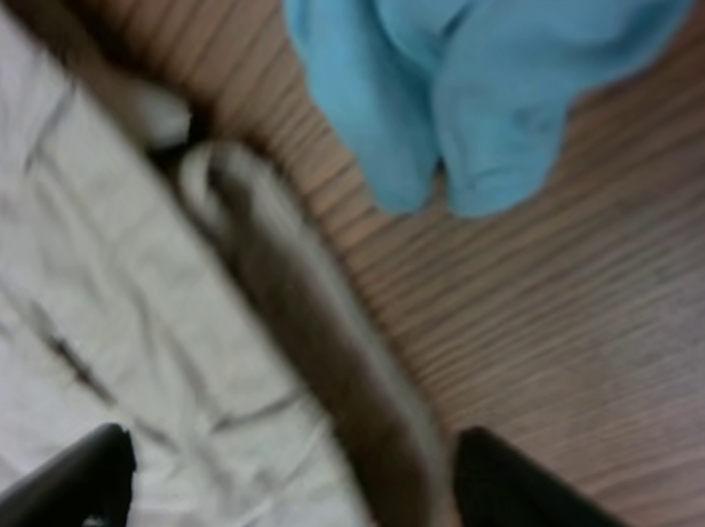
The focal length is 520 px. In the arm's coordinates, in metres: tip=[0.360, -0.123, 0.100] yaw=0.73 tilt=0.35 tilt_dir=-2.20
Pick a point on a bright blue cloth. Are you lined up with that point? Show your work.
Bright blue cloth: pixel (451, 59)
Spot straight below the gripper: (398, 223)
Error right in the picture ≈ 0.012 m
Error up in the picture ≈ 0.058 m
Picture right, in the arm's axes = (cos(yaw), sin(yaw)) = (cos(0.73), sin(0.73)) = (0.745, 0.667)
Picture up, in the arm's axes = (-sin(yaw), cos(yaw)) = (-0.667, 0.745)
Move = error right × picture right + error up × picture up = 0.012 × (0.745, 0.667) + 0.058 × (-0.667, 0.745) = (-0.030, 0.051) m
Target = tip + move = (0.360, -0.123) + (-0.030, 0.051) = (0.330, -0.072) m
Distance to move = √((-0.030)² + 0.051²) = 0.059 m
Lined up (within 0.02 m)? 0.059 ≥ 0.02, so no
